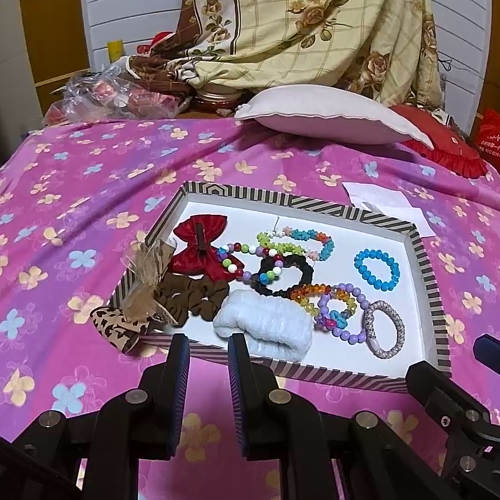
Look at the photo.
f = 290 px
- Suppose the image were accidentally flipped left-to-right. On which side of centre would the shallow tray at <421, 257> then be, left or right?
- Left.
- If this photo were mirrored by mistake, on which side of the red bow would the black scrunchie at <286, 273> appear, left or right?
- Left.
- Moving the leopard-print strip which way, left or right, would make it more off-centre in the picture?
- Left.
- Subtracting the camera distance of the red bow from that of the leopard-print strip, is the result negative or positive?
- Negative.
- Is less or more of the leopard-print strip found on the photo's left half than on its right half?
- More.
